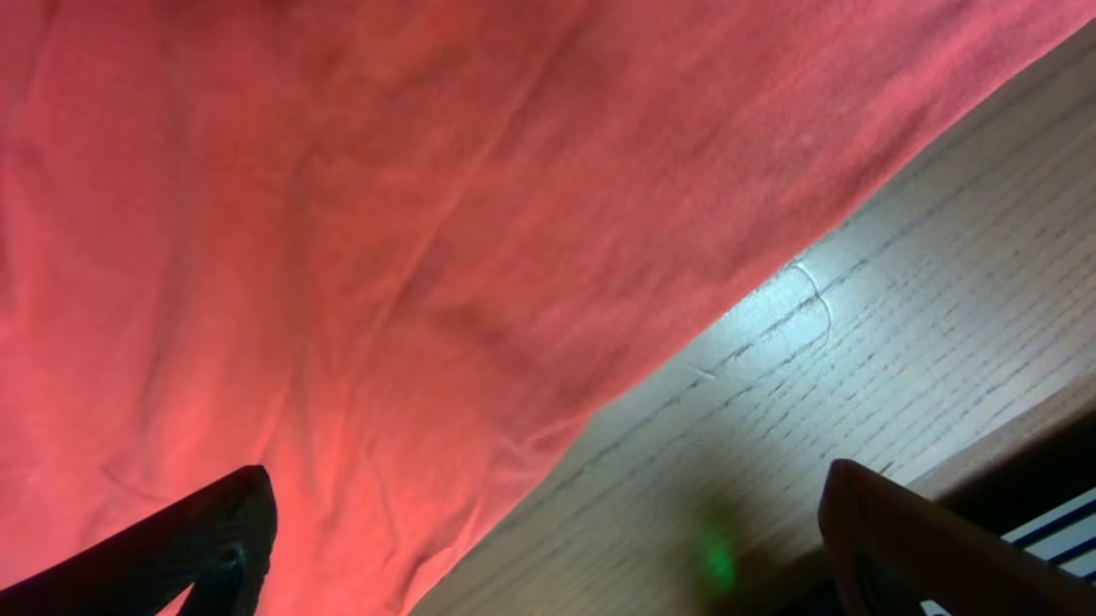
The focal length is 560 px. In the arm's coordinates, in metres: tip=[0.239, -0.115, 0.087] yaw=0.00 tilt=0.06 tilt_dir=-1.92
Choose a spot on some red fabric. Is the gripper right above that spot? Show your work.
Red fabric: pixel (386, 216)
Spot straight below the gripper: (550, 272)
Gap right in the picture ~ -0.052 m
Gap up in the picture ~ 0.019 m
Picture right, in the arm's axes = (cos(yaw), sin(yaw)) = (cos(0.00), sin(0.00)) = (1.000, 0.000)
Picture up, in the arm's axes = (-sin(yaw), cos(yaw)) = (0.000, 1.000)
Move = gap right * picture right + gap up * picture up = -0.052 * (1.000, 0.000) + 0.019 * (0.000, 1.000) = (-0.052, 0.019) m
Target = tip + move = (0.239, -0.115) + (-0.052, 0.019) = (0.187, -0.096) m
Distance to move = sqrt((-0.052)**2 + 0.019**2) = 0.055 m
Lined up (within 0.02 m)? 0.055 >= 0.02, so no
